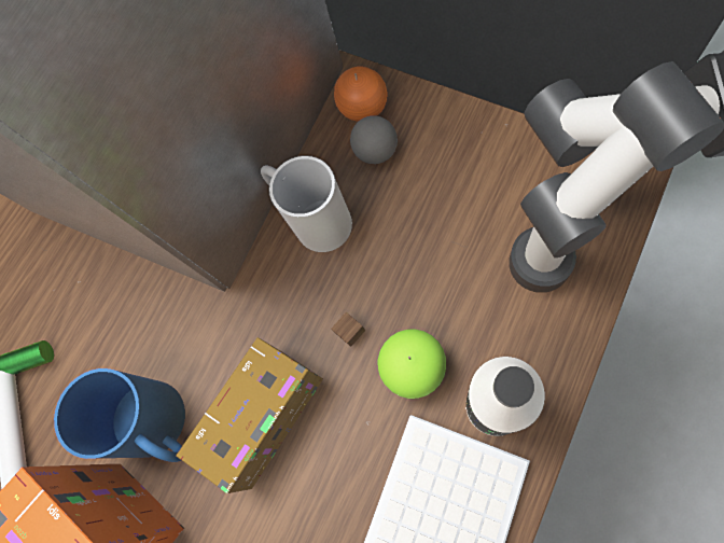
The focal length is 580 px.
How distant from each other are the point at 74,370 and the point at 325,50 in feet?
1.57

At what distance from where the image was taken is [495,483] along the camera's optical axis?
0.58 m

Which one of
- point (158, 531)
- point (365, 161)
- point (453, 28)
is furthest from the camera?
point (453, 28)

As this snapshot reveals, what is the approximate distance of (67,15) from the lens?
36.6 centimetres

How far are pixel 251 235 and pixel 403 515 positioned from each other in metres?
0.36

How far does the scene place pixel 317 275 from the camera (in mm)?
689

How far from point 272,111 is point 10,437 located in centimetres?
45.7

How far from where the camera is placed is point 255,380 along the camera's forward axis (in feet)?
1.92

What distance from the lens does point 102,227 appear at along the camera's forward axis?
1.978 feet

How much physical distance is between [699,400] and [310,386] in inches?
47.14

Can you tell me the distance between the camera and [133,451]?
59.3 centimetres

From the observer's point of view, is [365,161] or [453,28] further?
[453,28]

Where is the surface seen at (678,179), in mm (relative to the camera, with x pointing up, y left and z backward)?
(258, -882, -1568)

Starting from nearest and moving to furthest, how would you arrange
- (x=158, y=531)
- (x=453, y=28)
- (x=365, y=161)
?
(x=158, y=531)
(x=365, y=161)
(x=453, y=28)

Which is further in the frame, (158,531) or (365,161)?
(365,161)

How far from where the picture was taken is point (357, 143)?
681 millimetres

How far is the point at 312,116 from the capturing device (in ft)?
2.42

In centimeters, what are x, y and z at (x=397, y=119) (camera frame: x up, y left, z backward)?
(19.4, -4.5, -73.6)

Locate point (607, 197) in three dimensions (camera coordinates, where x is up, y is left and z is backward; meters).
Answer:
(0.060, -0.200, -0.463)

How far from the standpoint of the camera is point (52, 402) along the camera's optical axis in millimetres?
690

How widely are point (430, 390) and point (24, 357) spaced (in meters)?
0.46

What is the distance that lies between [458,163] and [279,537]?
18.35 inches

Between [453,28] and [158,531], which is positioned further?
[453,28]
